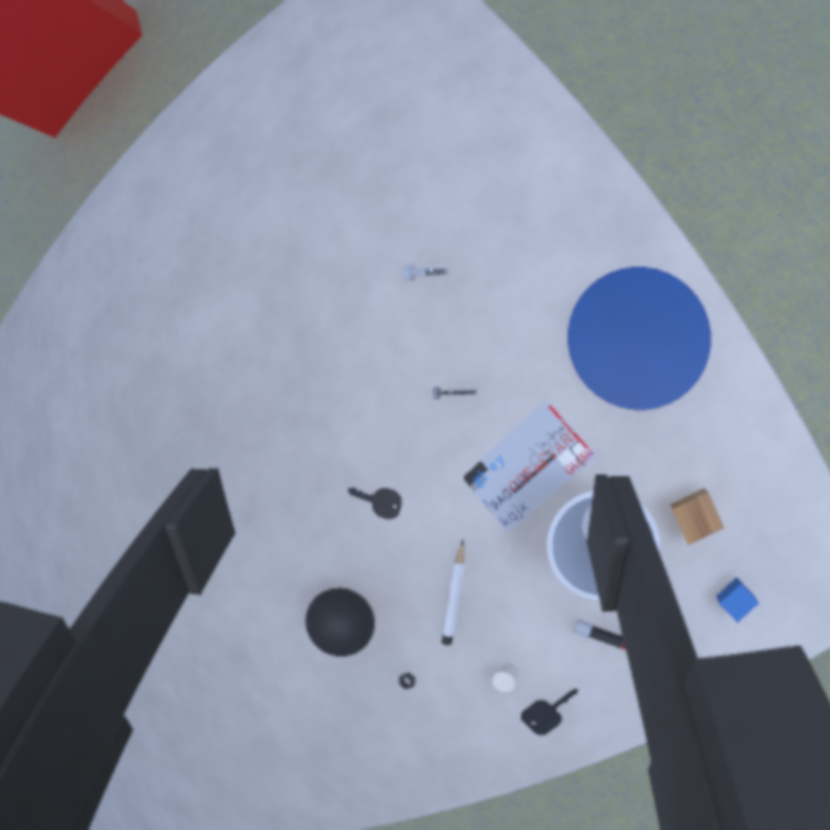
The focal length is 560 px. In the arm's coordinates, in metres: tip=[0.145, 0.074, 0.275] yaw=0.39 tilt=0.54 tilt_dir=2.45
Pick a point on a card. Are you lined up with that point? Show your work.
Card: pixel (528, 466)
Going straight down, the gripper lands at: (580, 449)
Error right in the image ~ -0.038 m
Error up in the image ~ -0.013 m
Image right, in the arm's axes = (cos(yaw), sin(yaw)) = (cos(0.39), sin(0.39)) = (0.925, 0.380)
Image up, in the arm's axes = (-sin(yaw), cos(yaw)) = (-0.380, 0.925)
Move = error right * image right + error up * image up = -0.038 * (0.925, 0.380) + (-0.013) * (-0.380, 0.925) = (-0.030, -0.026) m
Goal = tip + move = (0.145, 0.074) + (-0.030, -0.026) = (0.115, 0.048) m
Length of the move = sqrt((-0.030)**2 + (-0.026)**2) = 0.040 m
Lined up (within 0.02 m)? 0.040 >= 0.02, so no
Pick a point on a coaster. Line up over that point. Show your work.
Coaster: pixel (638, 338)
Going straight down, the gripper lands at: (580, 449)
Error right in the image ~ 0.042 m
Error up in the image ~ 0.078 m
Image right, in the arm's axes = (cos(yaw), sin(yaw)) = (cos(0.39), sin(0.39)) = (0.925, 0.380)
Image up, in the arm's axes = (-sin(yaw), cos(yaw)) = (-0.380, 0.925)
Move = error right * image right + error up * image up = 0.042 * (0.925, 0.380) + 0.078 * (-0.380, 0.925) = (0.009, 0.088) m
Goal = tip + move = (0.145, 0.074) + (0.009, 0.088) = (0.154, 0.162) m
Length of the move = sqrt(0.009**2 + 0.088**2) = 0.088 m
Lined up to begin with (within 0.02 m)? 0.088 >= 0.02, so no
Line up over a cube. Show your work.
Cube: pixel (697, 516)
Going straight down, the gripper lands at: (580, 449)
Error right in the image ~ 0.082 m
Error up in the image ~ -0.042 m
Image right, in the arm's axes = (cos(yaw), sin(yaw)) = (cos(0.39), sin(0.39)) = (0.925, 0.380)
Image up, in the arm's axes = (-sin(yaw), cos(yaw)) = (-0.380, 0.925)
Move = error right * image right + error up * image up = 0.082 * (0.925, 0.380) + (-0.042) * (-0.380, 0.925) = (0.092, -0.008) m
Goal = tip + move = (0.145, 0.074) + (0.092, -0.008) = (0.237, 0.066) m
Length of the move = sqrt(0.092**2 + (-0.008)**2) = 0.092 m
Lined up to begin with (within 0.02 m)? 0.092 >= 0.02, so no
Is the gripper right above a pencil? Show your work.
Pencil: pixel (453, 597)
Going straight down, the gripper lands at: (580, 449)
Error right in the image ~ -0.092 m
Error up in the image ~ -0.114 m
Image right, in the arm's axes = (cos(yaw), sin(yaw)) = (cos(0.39), sin(0.39)) = (0.925, 0.380)
Image up, in the arm's axes = (-sin(yaw), cos(yaw)) = (-0.380, 0.925)
Move = error right * image right + error up * image up = -0.092 * (0.925, 0.380) + (-0.114) * (-0.380, 0.925) = (-0.042, -0.140) m
Goal = tip + move = (0.145, 0.074) + (-0.042, -0.140) = (0.103, -0.066) m
Length of the move = sqrt((-0.042)**2 + (-0.140)**2) = 0.146 m
Lined up (within 0.02 m)? 0.146 >= 0.02, so no
